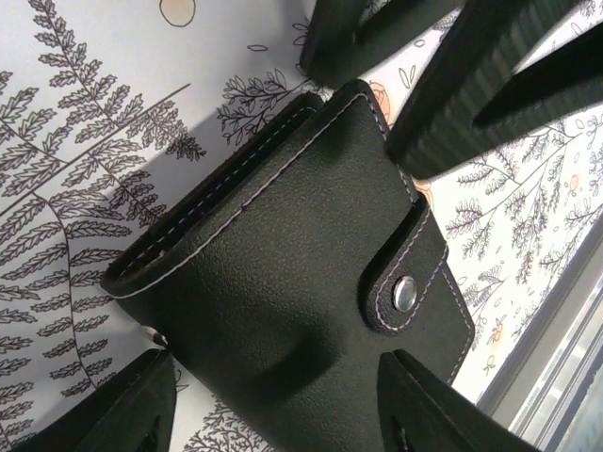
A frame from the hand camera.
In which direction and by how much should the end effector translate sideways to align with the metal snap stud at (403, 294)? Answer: Right: 1.3 inches
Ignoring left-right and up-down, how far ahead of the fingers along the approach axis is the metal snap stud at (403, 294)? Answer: 0.8 inches
